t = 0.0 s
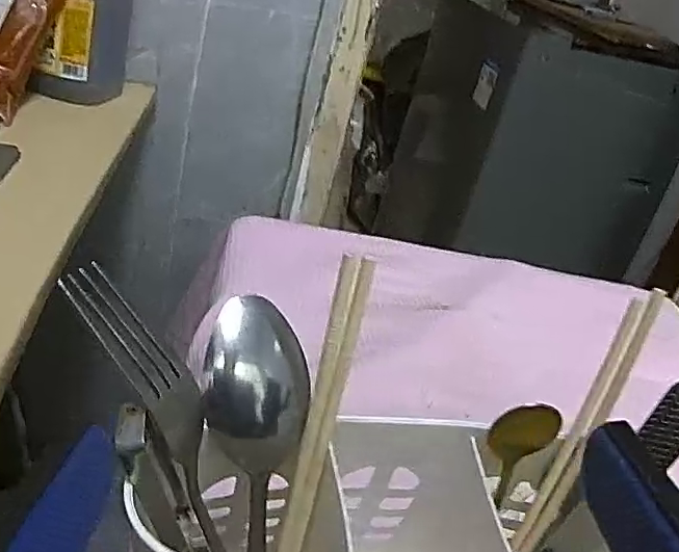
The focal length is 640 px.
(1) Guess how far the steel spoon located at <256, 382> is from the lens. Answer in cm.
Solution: approximately 20.1 centimetres
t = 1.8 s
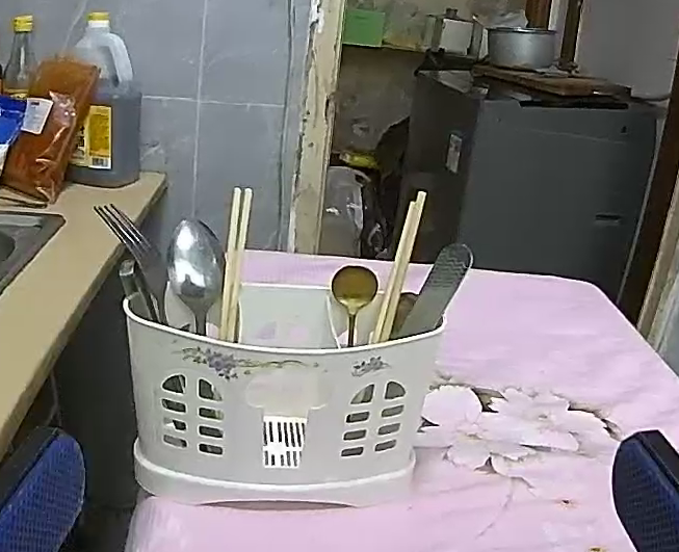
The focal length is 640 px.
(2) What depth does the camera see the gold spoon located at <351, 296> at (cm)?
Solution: approximately 40.3 centimetres
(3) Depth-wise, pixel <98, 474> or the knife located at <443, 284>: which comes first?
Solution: the knife located at <443, 284>
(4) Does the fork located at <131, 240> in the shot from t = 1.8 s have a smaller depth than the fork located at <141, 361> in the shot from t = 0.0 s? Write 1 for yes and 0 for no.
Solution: 0
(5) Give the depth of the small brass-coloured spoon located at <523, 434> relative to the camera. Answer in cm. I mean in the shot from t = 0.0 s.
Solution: approximately 22.4 centimetres
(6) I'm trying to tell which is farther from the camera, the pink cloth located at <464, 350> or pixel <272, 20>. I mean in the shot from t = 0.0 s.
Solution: pixel <272, 20>
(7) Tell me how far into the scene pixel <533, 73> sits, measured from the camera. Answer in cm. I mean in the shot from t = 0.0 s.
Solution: approximately 113.7 centimetres
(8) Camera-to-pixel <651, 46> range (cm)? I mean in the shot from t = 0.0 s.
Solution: approximately 120.0 centimetres
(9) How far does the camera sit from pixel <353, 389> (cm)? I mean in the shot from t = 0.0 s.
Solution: approximately 40.3 centimetres
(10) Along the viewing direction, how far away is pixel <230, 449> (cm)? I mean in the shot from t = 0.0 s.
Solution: approximately 20.5 centimetres
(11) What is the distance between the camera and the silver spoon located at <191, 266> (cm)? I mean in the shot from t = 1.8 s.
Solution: approximately 39.0 centimetres
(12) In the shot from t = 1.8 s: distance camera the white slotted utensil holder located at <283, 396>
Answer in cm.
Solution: approximately 35.2 centimetres
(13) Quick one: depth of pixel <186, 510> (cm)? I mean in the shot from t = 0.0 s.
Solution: approximately 19.3 centimetres
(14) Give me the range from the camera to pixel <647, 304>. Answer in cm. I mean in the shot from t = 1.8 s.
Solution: approximately 120.0 centimetres
